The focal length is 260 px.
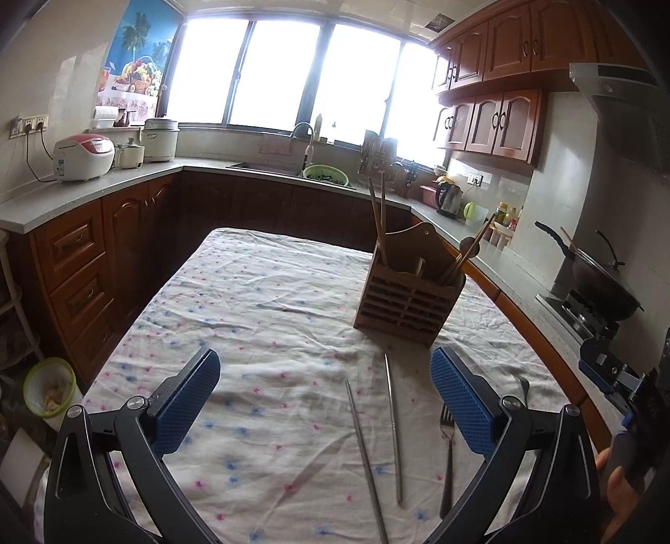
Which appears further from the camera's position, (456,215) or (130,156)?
(456,215)

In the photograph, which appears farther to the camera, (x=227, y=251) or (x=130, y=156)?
(x=130, y=156)

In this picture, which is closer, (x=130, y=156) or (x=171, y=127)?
(x=130, y=156)

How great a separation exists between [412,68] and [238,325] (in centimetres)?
248.4

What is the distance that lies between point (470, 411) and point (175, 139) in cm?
190.5

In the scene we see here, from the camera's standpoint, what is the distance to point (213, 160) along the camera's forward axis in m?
1.68

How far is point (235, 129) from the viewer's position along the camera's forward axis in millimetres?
1841

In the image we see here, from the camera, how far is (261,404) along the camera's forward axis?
251mm

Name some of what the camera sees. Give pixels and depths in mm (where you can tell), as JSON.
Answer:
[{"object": "green bin", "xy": [48, 391]}, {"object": "stove", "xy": [571, 319]}, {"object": "rice cooker", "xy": [84, 157]}, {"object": "green colander", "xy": [324, 173], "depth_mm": 1734}, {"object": "wooden utensil holder", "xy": [408, 293], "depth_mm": 371}, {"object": "kettle", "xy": [450, 201], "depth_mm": 1505}]

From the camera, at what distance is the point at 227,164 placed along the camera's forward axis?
4.972 feet

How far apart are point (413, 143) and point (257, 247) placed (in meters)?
2.00

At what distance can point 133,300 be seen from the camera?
3.542ft

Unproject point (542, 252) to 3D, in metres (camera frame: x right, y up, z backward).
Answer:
(0.905, 0.093, -0.771)

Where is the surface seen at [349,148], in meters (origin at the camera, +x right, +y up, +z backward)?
(0.207, 0.971, -1.814)

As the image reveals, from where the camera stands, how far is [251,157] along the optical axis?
1811 millimetres

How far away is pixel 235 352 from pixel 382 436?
0.679 feet

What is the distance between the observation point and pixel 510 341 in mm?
454

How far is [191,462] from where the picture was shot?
0.17 m
